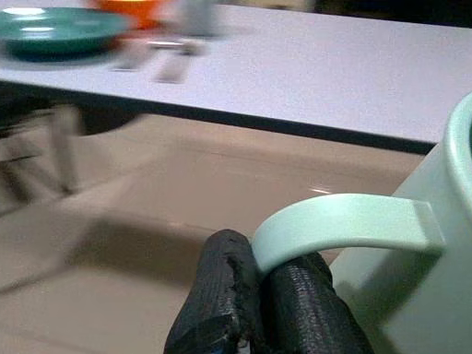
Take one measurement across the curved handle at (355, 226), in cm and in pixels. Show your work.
Actual size ≈ 3.6 cm
Opposite edges: (251, 240), (434, 216)
Apparent size = √((434 - 251)² + (240 - 216)²) = 185 px
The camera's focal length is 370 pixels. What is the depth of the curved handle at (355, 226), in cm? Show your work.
Depth = focal length · actual size / apparent size = 370 · 3.6 / 185 = 7.2 cm
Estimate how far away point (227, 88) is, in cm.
42.5
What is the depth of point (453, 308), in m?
0.072
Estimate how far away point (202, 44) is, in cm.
55.5
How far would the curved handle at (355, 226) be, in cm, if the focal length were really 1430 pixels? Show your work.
Depth = focal length · actual size / apparent size = 1430 · 3.6 / 185 = 27.8 cm
